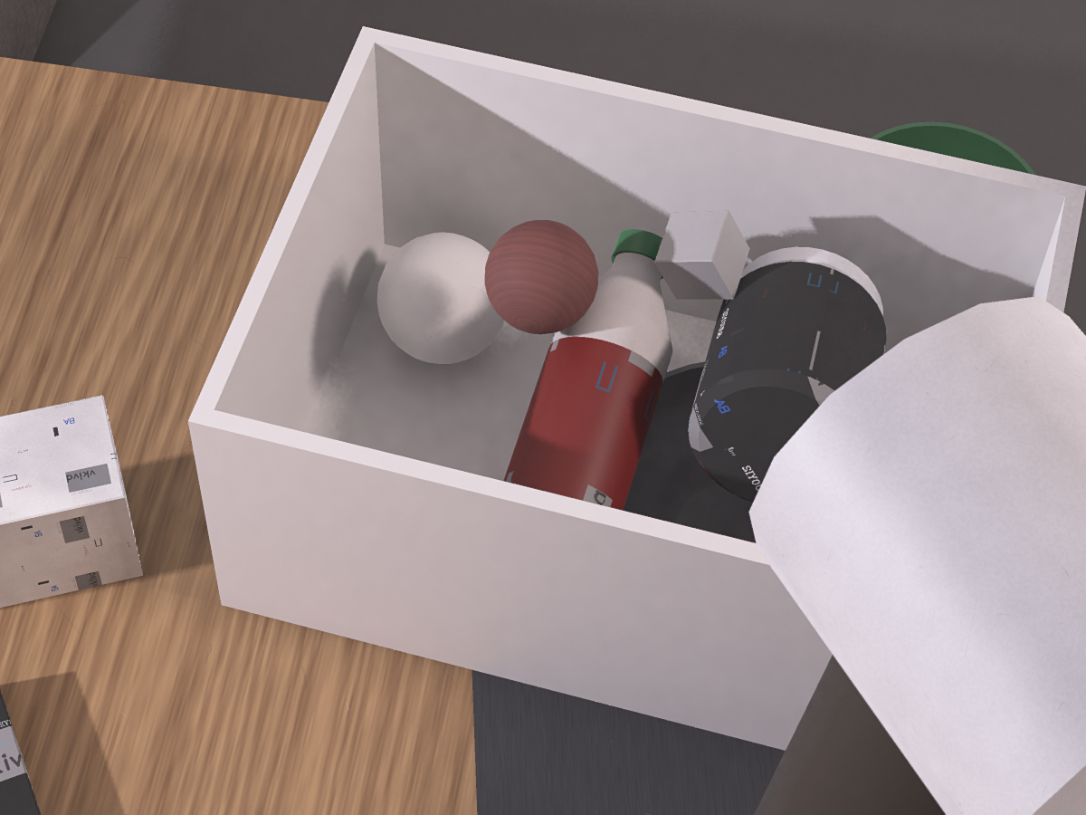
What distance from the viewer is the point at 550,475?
1105 mm

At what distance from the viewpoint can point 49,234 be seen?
1.322m

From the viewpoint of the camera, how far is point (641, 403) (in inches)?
44.65

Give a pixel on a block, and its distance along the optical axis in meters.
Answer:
(702,255), 1.132 meters

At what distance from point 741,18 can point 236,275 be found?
1.289m

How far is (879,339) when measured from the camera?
114.3cm

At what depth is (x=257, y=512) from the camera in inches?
43.14

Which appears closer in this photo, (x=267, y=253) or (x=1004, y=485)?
(x=1004, y=485)

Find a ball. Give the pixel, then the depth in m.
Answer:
(438,299), 1.217 m

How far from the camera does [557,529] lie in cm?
103.3

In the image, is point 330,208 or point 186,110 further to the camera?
point 186,110

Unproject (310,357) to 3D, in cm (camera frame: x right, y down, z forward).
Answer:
(-12.3, -2.7, 120.9)

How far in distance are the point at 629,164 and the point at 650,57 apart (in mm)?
1270

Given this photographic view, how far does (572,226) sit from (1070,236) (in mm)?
281

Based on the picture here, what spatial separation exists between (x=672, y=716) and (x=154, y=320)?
14.92 inches

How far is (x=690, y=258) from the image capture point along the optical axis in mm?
1134

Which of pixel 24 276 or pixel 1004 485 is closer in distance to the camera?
pixel 1004 485

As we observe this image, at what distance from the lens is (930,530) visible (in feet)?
1.636

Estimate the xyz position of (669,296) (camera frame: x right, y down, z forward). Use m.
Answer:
(0.071, -0.063, 1.287)
